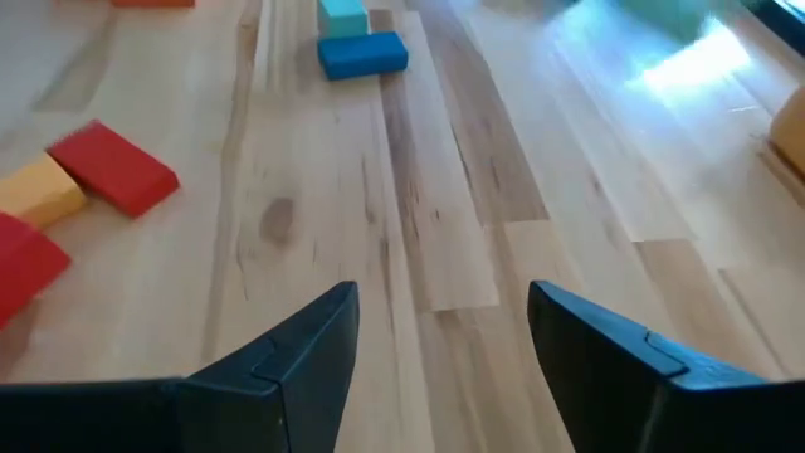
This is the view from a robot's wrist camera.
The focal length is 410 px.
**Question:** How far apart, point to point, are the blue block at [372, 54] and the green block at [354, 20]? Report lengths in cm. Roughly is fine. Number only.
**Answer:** 3

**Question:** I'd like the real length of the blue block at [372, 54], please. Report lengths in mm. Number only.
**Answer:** 61

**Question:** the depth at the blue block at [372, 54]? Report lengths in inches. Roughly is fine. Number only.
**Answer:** 11

